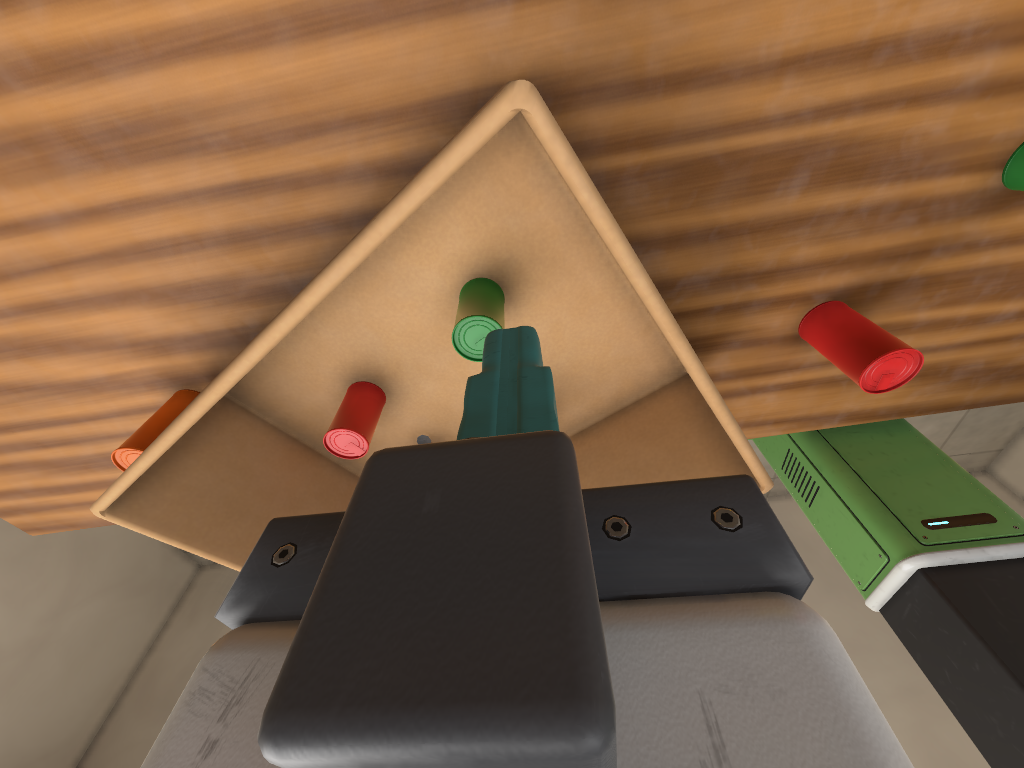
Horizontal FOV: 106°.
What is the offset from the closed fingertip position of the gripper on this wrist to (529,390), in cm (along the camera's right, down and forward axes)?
(0.4, 1.3, -4.3)

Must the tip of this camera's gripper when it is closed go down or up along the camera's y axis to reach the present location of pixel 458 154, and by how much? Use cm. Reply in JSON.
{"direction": "up", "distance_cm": 11.6}

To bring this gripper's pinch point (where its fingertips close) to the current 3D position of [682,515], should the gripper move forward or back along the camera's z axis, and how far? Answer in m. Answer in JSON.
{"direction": "back", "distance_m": 0.092}

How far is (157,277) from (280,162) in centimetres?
23.0

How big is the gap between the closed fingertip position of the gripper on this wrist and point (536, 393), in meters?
0.047

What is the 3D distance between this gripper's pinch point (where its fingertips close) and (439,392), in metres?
0.444

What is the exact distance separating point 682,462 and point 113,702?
2.747m

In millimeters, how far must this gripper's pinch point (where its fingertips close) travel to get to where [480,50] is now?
355

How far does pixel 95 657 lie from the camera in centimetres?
172.6

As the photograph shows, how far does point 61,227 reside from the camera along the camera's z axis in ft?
1.444

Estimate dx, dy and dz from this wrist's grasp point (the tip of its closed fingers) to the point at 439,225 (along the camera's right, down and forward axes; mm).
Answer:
(-83, -168, 281)

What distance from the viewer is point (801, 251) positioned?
477mm

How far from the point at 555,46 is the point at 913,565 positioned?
0.766m

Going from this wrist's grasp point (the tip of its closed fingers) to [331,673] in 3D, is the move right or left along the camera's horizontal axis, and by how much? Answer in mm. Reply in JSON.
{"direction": "left", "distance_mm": 18}

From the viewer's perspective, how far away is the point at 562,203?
42.8cm

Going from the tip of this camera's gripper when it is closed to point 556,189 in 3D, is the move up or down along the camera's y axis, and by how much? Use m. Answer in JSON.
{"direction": "up", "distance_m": 0.199}

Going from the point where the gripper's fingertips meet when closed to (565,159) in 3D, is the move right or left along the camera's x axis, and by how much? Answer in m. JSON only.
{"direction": "right", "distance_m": 0.028}

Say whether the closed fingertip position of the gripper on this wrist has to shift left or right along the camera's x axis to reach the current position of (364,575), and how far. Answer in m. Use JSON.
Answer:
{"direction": "left", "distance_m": 0.018}

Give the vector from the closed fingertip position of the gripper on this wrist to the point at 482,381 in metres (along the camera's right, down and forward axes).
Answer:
(-0.011, 0.010, -0.035)

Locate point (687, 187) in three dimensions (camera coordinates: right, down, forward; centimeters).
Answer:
(19.4, -21.7, 43.0)
